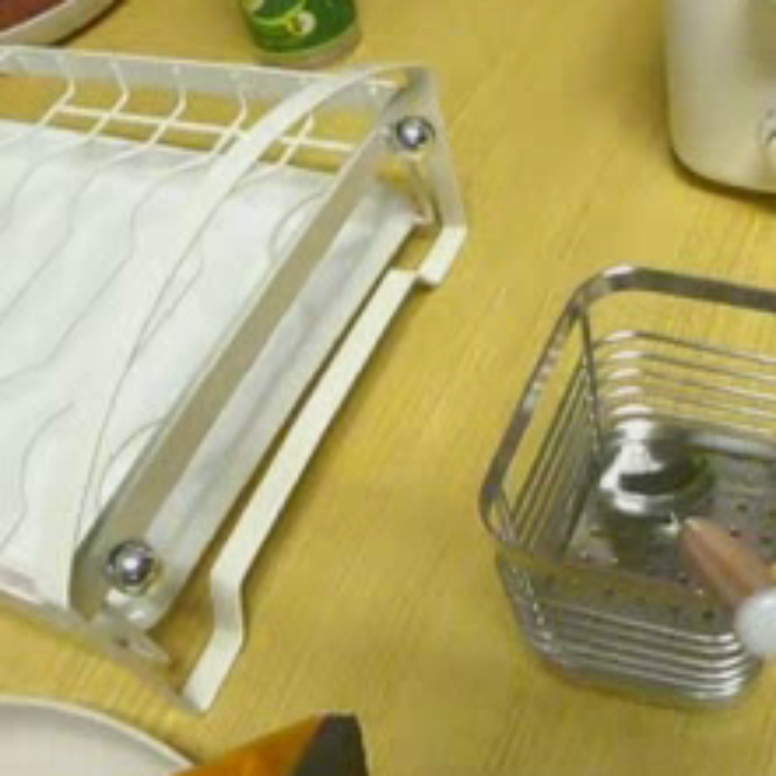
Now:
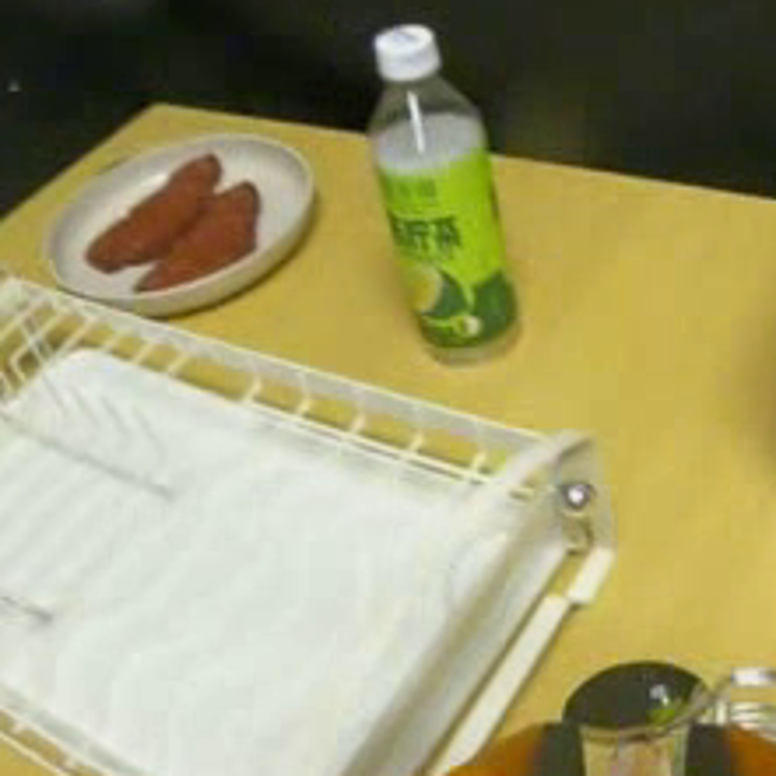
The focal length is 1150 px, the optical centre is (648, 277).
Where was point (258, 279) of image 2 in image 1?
[83, 24]
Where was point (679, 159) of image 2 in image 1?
out of view
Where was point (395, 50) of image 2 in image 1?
out of view
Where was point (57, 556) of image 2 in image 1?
out of view
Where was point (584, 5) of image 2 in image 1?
out of view
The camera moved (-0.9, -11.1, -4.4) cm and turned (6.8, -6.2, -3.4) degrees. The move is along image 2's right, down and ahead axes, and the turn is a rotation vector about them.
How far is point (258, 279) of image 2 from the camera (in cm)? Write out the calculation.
In image 1: (83, 24)
Lens distortion: too large to triangulate
Estimated depth ≈ 70.9 cm
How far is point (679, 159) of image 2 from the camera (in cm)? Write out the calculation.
In image 1: out of view, so can't triangulate
Estimated depth ≈ 83.6 cm
